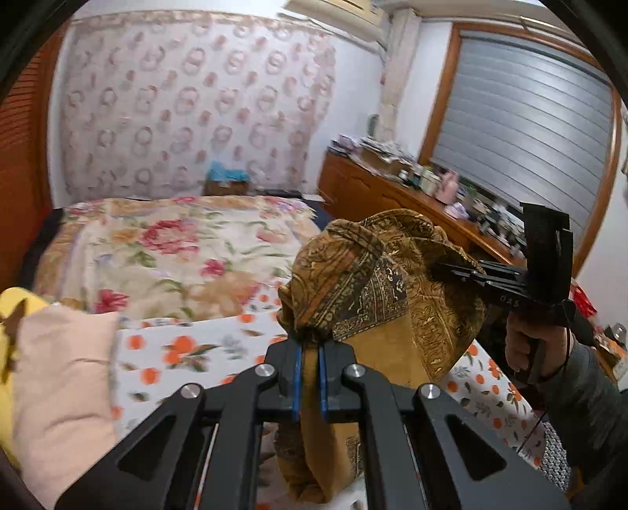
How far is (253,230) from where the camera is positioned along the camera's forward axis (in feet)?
3.475

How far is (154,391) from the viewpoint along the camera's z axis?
18.9cm

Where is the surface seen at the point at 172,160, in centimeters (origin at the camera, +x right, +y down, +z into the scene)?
(-106.0, -76.2, 150.4)

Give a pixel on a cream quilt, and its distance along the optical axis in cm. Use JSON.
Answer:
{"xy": [164, 251], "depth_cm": 77.5}

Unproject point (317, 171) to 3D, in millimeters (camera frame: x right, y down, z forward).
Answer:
(57, -849, 2198)

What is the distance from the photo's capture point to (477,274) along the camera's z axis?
0.217 metres

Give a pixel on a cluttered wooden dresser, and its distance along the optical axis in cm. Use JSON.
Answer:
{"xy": [376, 188], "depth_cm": 165.2}

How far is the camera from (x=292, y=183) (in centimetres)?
211.2

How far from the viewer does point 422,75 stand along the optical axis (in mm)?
1437

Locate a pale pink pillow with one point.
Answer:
(62,376)

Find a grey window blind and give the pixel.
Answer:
(526, 117)

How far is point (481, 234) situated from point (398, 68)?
61.11 inches

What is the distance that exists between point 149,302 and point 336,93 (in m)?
2.114

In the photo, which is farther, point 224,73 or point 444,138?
point 444,138

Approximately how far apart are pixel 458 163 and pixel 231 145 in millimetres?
1777

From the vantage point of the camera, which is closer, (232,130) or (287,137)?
(232,130)

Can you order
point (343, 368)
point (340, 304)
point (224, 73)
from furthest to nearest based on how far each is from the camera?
point (224, 73)
point (340, 304)
point (343, 368)

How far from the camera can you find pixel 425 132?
159.4 cm

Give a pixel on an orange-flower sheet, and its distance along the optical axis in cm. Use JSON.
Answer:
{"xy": [188, 349], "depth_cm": 24.4}

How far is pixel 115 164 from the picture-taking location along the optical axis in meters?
1.258

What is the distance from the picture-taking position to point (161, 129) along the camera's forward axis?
1318 millimetres

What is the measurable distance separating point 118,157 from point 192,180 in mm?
670
